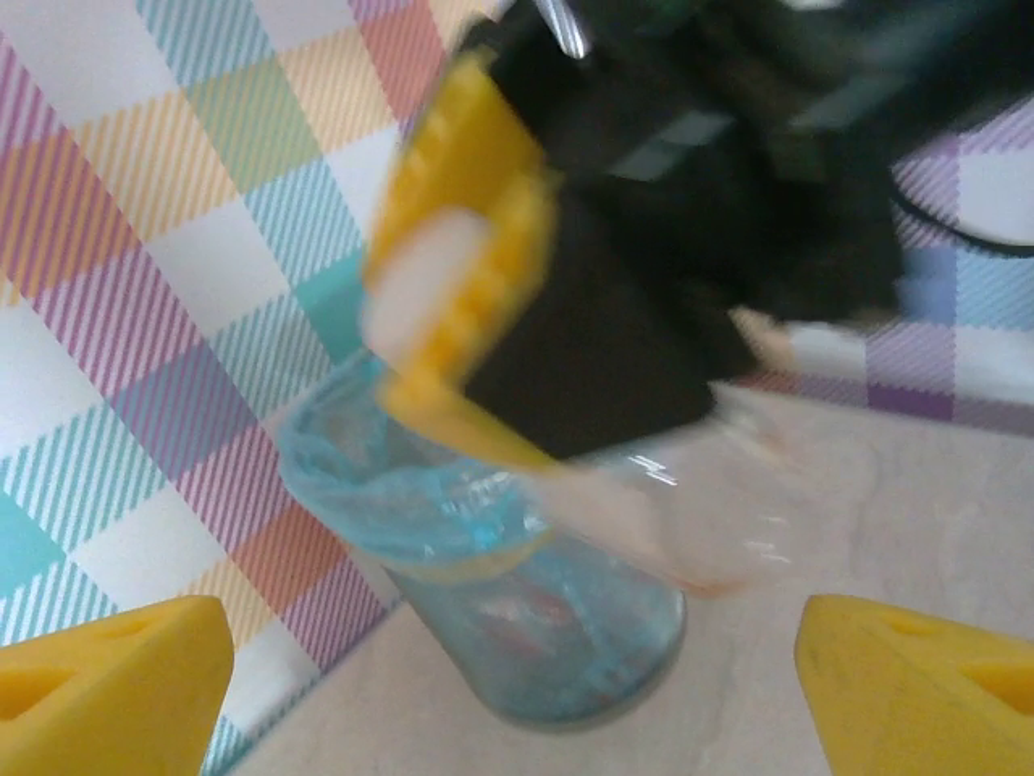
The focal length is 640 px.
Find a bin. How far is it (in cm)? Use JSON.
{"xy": [533, 615], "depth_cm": 42.2}
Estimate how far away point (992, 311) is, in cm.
60.7
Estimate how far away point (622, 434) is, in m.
0.12
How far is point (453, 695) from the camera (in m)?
0.56
